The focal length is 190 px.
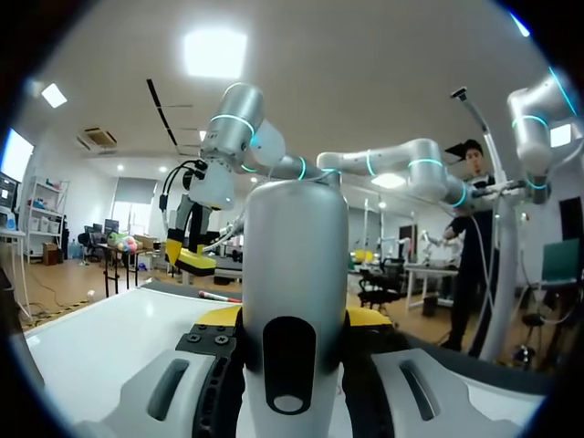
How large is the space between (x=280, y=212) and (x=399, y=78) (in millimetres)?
2262

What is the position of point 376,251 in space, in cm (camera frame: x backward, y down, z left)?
(-487.2, 68.9, -214.7)

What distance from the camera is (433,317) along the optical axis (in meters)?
2.174

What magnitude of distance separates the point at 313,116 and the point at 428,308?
3407mm

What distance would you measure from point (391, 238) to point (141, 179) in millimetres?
7015

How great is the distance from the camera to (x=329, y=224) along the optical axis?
0.254 ft

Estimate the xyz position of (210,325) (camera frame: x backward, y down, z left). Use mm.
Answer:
(-77, 47, 41)

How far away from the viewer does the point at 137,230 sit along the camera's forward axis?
3772 millimetres

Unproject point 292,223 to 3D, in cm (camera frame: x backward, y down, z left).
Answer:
(-7.4, -0.1, 0.2)

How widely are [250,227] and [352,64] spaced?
2.079 metres

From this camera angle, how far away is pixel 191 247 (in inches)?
13.83

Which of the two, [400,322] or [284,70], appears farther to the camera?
[400,322]

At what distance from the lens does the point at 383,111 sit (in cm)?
195.5

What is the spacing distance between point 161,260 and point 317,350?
5.242 metres

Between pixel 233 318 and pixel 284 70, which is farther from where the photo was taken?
pixel 284 70

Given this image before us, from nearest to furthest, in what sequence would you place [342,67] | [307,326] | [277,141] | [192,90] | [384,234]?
[307,326] < [277,141] < [342,67] < [192,90] < [384,234]

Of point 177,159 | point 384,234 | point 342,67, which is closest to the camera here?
point 342,67

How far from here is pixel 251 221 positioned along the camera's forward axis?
81mm

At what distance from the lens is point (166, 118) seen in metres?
2.069

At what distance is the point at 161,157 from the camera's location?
10.531 feet

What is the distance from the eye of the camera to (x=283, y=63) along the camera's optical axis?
1411mm

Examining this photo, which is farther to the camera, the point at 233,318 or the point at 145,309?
the point at 145,309

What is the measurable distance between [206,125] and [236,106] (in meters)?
2.786
